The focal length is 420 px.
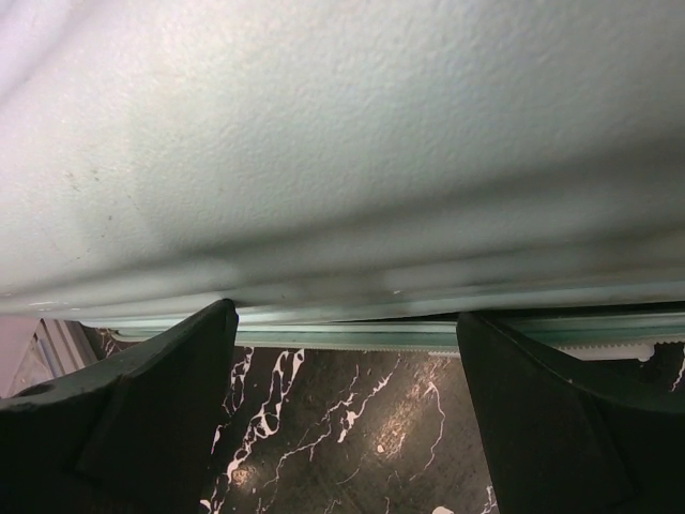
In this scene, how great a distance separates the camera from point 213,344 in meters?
0.128

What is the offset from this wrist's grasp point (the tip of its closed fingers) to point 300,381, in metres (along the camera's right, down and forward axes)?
(-0.036, 0.079, 0.193)

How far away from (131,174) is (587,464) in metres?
0.107

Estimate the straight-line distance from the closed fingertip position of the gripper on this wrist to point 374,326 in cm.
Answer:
1.6

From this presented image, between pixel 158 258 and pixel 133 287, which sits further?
pixel 133 287

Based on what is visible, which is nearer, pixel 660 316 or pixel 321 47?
pixel 321 47

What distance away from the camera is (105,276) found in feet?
0.476

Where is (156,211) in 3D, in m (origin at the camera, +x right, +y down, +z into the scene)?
(-0.047, -0.012, 0.104)

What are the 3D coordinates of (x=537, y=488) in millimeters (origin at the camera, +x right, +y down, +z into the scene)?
(40, 47, 86)

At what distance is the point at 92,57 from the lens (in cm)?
7.6

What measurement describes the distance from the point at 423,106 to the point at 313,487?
1.062ft

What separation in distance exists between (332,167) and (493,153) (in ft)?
0.095

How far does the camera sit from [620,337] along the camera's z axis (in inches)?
4.71

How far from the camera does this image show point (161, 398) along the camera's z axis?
3.66 inches

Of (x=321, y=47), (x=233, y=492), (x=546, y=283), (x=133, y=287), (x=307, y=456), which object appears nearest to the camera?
(x=321, y=47)

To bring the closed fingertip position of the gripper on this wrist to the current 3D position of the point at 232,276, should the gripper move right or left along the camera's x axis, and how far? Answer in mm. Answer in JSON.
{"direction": "left", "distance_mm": 34}

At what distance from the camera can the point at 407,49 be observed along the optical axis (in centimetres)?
6.0

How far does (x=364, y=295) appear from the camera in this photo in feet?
0.443

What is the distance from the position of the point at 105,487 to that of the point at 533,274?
0.104 meters

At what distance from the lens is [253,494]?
1.153 feet

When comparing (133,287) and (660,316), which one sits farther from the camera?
(133,287)

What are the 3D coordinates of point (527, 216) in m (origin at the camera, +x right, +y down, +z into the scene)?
(0.036, -0.009, 0.084)

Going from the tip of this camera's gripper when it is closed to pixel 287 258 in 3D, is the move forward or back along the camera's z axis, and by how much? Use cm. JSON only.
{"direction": "back", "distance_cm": 3.5}

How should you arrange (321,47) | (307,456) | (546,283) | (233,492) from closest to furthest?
1. (321,47)
2. (546,283)
3. (307,456)
4. (233,492)

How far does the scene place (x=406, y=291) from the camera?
0.428 feet

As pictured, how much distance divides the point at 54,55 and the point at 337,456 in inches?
11.85

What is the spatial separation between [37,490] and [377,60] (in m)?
0.080
